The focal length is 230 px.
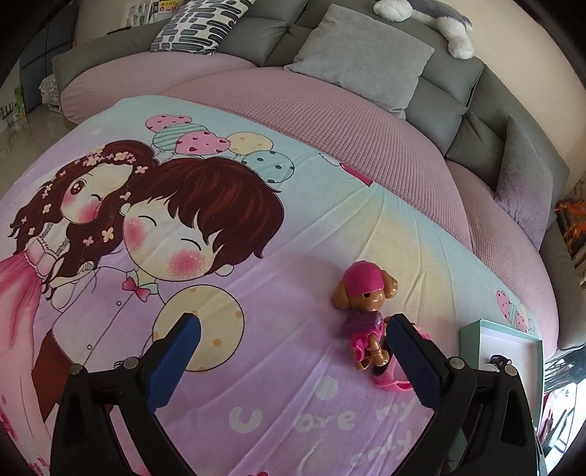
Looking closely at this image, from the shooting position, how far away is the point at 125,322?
0.120m

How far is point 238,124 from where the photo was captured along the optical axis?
0.897ft

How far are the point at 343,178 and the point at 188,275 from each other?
8.20 inches

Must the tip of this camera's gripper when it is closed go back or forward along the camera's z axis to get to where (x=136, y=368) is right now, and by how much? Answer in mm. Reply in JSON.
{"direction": "back", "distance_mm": 72}

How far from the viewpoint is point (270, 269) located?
17.1cm

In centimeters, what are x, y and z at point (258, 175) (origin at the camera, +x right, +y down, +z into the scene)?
(-3.4, -7.9, 21.9)

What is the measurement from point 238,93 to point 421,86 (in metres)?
0.658

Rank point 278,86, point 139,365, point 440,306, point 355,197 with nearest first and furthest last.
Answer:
point 139,365, point 440,306, point 355,197, point 278,86

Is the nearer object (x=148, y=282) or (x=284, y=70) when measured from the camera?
(x=148, y=282)

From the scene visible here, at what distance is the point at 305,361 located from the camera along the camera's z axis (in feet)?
0.472

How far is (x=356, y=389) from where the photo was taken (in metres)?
0.141

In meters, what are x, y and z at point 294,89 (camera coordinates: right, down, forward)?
(0.006, -0.373, 0.419)

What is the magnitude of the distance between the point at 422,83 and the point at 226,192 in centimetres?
84.6

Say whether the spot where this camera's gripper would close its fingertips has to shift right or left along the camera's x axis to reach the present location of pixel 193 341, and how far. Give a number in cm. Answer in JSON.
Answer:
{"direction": "left", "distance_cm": 4.7}

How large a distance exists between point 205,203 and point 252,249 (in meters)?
0.060

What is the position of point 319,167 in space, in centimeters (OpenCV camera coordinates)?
(3.4, -10.4, 26.1)

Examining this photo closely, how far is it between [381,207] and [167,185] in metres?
0.236

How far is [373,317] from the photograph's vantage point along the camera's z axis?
14.1 centimetres

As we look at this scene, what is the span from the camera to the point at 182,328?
0.087 meters

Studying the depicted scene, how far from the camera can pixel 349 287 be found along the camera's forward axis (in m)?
0.160

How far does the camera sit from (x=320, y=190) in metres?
0.235

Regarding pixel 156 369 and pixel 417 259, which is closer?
pixel 156 369

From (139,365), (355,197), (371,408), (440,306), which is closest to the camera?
(139,365)

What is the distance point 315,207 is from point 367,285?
0.327ft

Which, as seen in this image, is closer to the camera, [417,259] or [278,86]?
[417,259]

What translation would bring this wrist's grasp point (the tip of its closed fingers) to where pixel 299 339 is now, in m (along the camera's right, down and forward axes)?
(0.006, 0.027, 0.020)

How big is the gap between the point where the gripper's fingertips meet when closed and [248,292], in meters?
0.042
